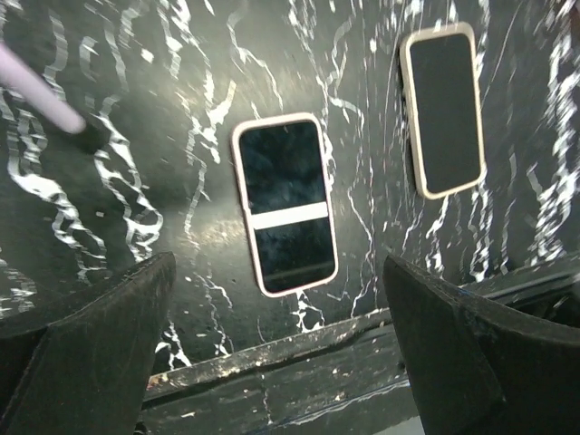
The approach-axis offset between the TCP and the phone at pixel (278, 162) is 5.6 inches.
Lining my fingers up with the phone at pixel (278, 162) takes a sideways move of 0.1 inches left.
